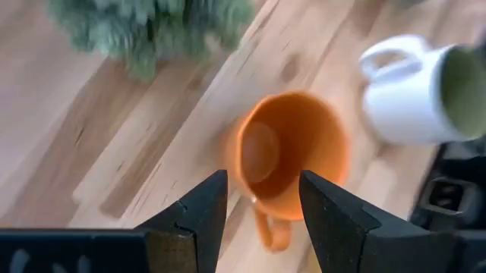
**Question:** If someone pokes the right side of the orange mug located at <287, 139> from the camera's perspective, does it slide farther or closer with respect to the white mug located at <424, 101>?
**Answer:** farther

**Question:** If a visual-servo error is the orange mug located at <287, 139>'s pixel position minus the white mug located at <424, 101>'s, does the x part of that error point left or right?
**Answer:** left

